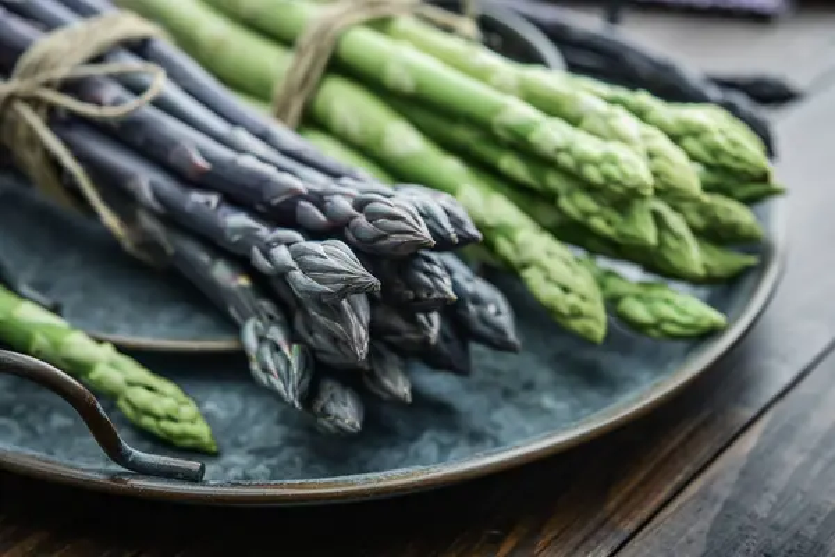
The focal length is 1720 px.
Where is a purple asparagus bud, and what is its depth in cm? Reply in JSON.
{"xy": [241, 309], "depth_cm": 45.9}
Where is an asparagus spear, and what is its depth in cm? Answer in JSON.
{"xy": [402, 159], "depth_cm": 49.0}
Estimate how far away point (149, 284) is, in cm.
50.0
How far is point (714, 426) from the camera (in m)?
0.47
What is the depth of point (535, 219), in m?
0.48
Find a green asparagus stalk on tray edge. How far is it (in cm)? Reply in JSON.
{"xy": [554, 100], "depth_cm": 48.0}
